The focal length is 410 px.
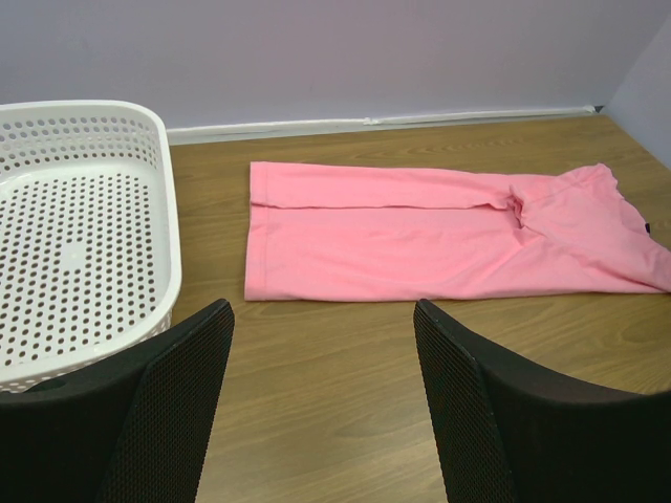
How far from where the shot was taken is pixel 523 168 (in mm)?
694

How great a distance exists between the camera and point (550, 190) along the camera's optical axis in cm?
66.0

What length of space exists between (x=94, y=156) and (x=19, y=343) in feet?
0.880

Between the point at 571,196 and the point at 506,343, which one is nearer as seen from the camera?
the point at 506,343

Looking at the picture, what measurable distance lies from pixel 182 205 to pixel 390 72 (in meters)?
0.406

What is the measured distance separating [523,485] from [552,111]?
3.140 ft

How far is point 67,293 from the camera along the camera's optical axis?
0.427 meters

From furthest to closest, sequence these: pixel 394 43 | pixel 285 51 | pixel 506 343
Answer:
1. pixel 394 43
2. pixel 285 51
3. pixel 506 343

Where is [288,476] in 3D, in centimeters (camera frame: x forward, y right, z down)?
(35.6, -4.4, 19.1)

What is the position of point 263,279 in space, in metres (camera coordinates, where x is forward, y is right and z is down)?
(0.469, -0.086, 0.025)

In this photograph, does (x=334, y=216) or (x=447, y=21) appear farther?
(x=447, y=21)

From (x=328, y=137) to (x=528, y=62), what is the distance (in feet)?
1.352

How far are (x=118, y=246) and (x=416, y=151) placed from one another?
0.467 m

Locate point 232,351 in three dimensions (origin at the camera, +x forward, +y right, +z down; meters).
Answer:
(0.419, -0.109, 0.096)

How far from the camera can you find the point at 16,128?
1.616ft

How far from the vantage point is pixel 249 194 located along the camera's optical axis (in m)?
0.562

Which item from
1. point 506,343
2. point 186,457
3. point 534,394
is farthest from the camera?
point 506,343

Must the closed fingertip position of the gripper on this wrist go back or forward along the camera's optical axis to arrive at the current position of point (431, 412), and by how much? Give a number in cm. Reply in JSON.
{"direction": "back", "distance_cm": 2.7}

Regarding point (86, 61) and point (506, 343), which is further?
point (86, 61)

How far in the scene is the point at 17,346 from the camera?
387 millimetres

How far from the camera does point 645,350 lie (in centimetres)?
49.4

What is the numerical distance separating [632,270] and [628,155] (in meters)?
0.333

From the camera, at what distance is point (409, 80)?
2.311 feet

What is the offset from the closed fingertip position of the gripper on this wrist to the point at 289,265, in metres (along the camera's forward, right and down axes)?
(0.341, -0.052, -0.006)

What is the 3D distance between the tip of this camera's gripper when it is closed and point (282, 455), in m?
0.273

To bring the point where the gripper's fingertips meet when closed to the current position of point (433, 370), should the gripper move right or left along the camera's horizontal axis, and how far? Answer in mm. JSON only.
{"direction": "right", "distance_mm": 33}

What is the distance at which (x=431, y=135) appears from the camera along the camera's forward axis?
2.354 feet
